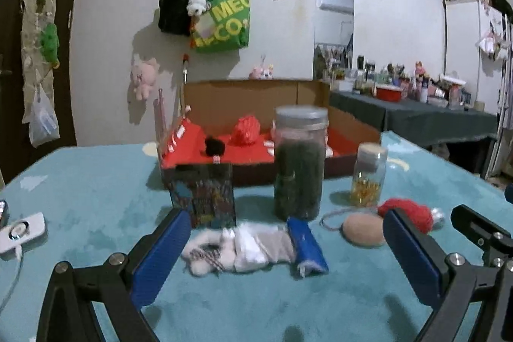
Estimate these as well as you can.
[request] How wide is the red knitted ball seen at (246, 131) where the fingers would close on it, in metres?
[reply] 0.058 metres, roughly.
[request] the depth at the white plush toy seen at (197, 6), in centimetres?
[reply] The white plush toy seen at (197, 6) sits about 98.0 centimetres away.
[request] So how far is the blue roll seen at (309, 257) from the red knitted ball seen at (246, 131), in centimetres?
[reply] My estimate is 33.7 centimetres.
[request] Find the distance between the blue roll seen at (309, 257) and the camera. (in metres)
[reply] Around 0.182 metres.
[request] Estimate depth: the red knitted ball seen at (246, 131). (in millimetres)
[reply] I'd estimate 480 millimetres.
